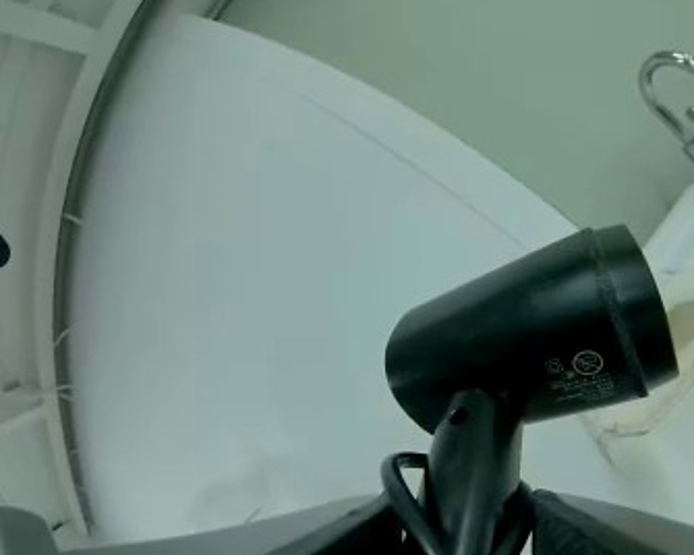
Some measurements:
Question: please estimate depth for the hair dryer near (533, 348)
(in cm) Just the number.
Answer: 9.0

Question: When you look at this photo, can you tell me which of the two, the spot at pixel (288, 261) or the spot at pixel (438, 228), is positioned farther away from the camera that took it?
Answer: spot at pixel (288, 261)

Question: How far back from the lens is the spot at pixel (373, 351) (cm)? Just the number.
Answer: 70.2

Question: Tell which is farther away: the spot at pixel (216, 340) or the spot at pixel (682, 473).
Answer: spot at pixel (216, 340)

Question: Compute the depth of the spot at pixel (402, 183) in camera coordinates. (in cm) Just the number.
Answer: 65.0

